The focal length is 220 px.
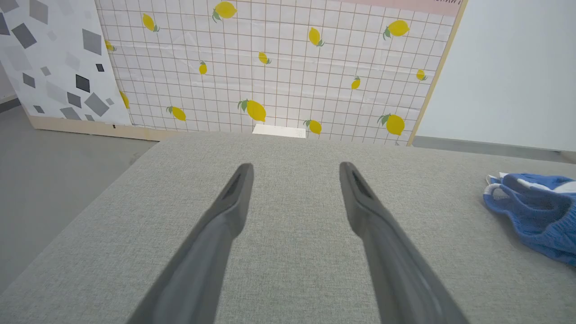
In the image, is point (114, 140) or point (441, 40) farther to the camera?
point (114, 140)

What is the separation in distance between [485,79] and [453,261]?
112.7cm

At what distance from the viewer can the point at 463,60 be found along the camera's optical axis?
91.7cm

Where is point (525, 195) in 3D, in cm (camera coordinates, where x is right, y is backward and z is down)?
(29.2, -25.1, 5.3)

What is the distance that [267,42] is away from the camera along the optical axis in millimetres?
767

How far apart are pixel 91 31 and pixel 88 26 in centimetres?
1.7

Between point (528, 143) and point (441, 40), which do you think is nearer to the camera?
point (441, 40)

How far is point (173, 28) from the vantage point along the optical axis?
0.754 m

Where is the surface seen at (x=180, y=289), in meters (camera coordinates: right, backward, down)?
(-0.027, -0.054, 0.035)

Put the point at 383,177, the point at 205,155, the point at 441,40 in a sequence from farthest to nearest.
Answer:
the point at 441,40
the point at 205,155
the point at 383,177

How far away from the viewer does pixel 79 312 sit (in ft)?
0.538

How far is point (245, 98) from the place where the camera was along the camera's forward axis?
2.892 ft

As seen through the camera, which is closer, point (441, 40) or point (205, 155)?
point (205, 155)

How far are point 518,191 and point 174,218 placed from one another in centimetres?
41.9

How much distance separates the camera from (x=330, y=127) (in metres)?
0.931

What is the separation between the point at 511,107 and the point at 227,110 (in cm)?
134.3

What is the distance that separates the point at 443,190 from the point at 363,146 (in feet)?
0.495

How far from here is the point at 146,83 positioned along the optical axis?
2.853 ft

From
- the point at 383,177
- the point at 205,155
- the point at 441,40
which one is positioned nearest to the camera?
the point at 383,177

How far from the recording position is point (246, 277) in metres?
0.194

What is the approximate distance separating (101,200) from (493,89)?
143.1cm

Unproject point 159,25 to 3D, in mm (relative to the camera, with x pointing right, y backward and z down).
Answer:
(-445, -751, -441)

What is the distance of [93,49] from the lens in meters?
0.802
